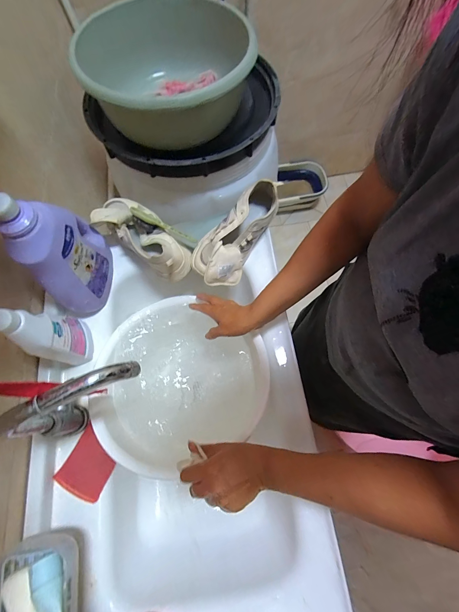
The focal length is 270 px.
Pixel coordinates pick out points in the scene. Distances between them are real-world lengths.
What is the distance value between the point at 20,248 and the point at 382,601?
893 millimetres

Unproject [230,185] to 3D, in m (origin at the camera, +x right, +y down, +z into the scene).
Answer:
(0.002, -0.342, 0.777)

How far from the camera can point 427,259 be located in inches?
10.16

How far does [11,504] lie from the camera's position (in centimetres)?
42.8

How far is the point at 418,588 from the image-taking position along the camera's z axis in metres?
0.549

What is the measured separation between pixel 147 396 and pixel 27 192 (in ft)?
1.604

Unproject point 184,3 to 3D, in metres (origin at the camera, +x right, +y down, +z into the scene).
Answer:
(-0.120, -0.800, 0.719)

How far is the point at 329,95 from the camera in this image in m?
1.340

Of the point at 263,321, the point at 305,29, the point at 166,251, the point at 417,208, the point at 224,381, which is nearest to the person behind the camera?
the point at 417,208

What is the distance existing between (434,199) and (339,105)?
5.074ft

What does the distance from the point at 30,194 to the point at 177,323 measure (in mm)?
410

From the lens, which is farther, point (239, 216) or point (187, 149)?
point (187, 149)

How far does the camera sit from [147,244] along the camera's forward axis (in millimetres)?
591

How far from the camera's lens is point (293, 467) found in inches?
14.41

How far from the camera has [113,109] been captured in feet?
2.041

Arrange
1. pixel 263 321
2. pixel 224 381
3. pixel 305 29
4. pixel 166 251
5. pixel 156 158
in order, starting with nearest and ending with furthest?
pixel 263 321, pixel 166 251, pixel 224 381, pixel 156 158, pixel 305 29

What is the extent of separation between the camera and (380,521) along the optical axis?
0.310m

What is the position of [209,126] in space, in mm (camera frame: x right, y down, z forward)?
(-50, -440, 668)

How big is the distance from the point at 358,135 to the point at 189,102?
143.2 centimetres

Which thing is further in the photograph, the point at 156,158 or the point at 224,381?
the point at 156,158

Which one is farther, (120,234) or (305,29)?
(305,29)

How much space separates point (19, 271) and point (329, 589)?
2.449 feet

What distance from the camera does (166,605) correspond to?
445 millimetres
